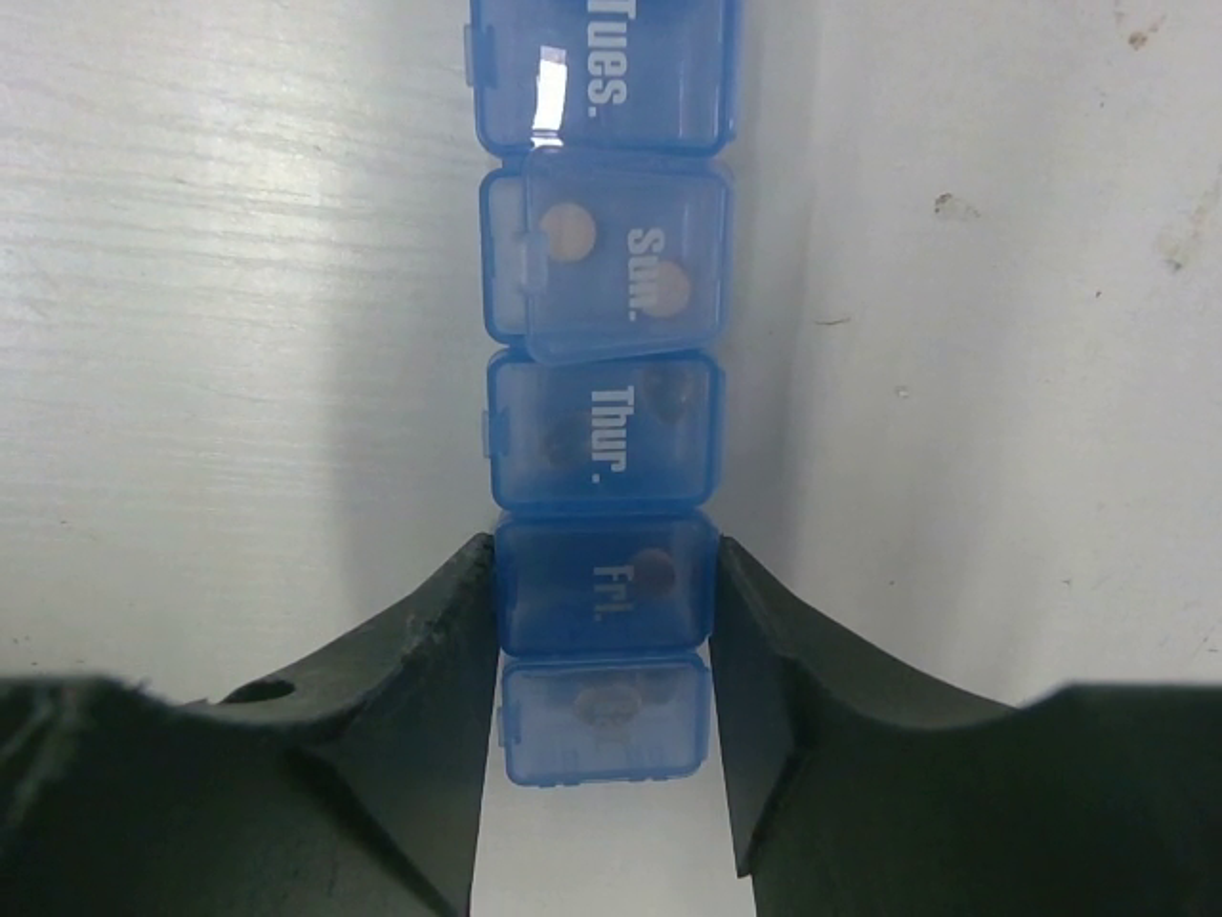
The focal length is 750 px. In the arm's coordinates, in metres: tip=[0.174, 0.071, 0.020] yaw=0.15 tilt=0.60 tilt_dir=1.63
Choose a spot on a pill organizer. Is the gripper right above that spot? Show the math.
Pill organizer: at (579, 721)
Going straight down, the gripper lands at: (606, 551)
Gap right in the image ≈ -0.006 m
Gap up in the image ≈ -0.025 m
Image right, in the arm's axes = (cos(yaw), sin(yaw)) = (cos(0.15), sin(0.15)) = (0.989, 0.149)
Image up, in the arm's axes = (-sin(yaw), cos(yaw)) = (-0.149, 0.989)
Move = gap right × image right + gap up × image up = -0.006 × (0.989, 0.149) + (-0.025) × (-0.149, 0.989) = (-0.002, -0.026) m
Goal = tip + move = (0.174, 0.071) + (-0.002, -0.026) = (0.172, 0.045) m
Length of the move = √((-0.002)² + (-0.026)²) = 0.026 m
Lined up (within 0.02 m)? 0.026 ≥ 0.02, so no
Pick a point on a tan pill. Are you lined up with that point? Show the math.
Tan pill: at (569, 230)
Going straight down, the gripper lands at: (606, 551)
Gap right in the image ≈ -0.006 m
Gap up in the image ≈ 0.061 m
Image right, in the arm's axes = (cos(yaw), sin(yaw)) = (cos(0.15), sin(0.15)) = (0.989, 0.149)
Image up, in the arm's axes = (-sin(yaw), cos(yaw)) = (-0.149, 0.989)
Move = gap right × image right + gap up × image up = -0.006 × (0.989, 0.149) + 0.061 × (-0.149, 0.989) = (-0.015, 0.059) m
Goal = tip + move = (0.174, 0.071) + (-0.015, 0.059) = (0.159, 0.130) m
Length of the move = √((-0.015)² + 0.059²) = 0.061 m
Lined up (within 0.02 m)? 0.061 ≥ 0.02, so no
